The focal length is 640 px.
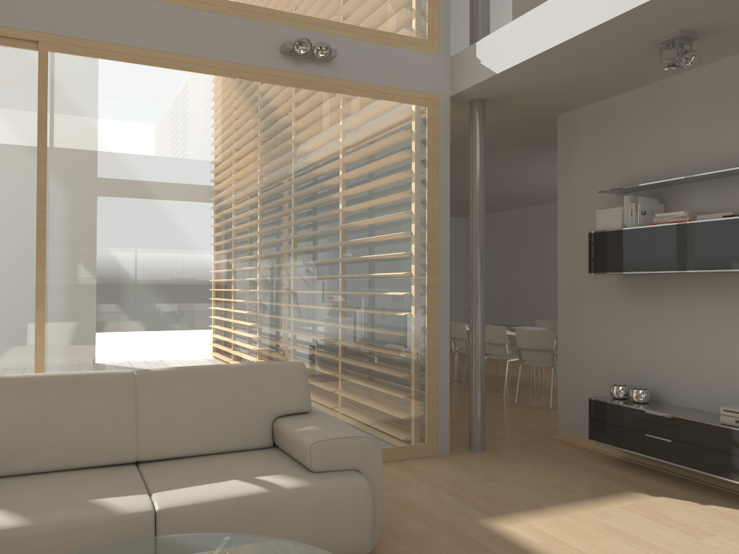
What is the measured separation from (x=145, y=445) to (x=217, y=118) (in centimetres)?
211

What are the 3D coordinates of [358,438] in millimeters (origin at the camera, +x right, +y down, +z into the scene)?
(-50, 743, 2953)

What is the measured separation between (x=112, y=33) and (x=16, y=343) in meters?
1.90

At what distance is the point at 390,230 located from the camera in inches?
183

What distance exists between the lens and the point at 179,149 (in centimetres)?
401

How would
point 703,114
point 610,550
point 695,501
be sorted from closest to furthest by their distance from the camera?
point 610,550 → point 695,501 → point 703,114

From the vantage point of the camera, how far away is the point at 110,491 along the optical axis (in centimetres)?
260

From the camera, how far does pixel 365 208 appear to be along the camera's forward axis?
456 centimetres

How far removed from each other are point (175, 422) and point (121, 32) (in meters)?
2.37

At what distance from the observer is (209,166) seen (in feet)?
13.4

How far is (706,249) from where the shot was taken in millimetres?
3821

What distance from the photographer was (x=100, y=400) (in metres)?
3.00

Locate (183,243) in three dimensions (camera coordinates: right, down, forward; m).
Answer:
(-1.16, -0.21, 4.02)

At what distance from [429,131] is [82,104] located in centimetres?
237

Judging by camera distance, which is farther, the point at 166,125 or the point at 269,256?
the point at 269,256

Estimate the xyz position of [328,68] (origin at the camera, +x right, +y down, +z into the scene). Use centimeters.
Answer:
(-29, -144, 445)

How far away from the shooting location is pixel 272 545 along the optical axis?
2194 mm

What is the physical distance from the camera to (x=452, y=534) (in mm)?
3258

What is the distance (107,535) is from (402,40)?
12.3 feet

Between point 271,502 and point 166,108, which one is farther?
point 166,108

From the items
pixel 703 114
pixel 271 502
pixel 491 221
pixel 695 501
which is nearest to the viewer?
pixel 271 502

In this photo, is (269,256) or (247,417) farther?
(269,256)

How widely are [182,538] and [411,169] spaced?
316cm
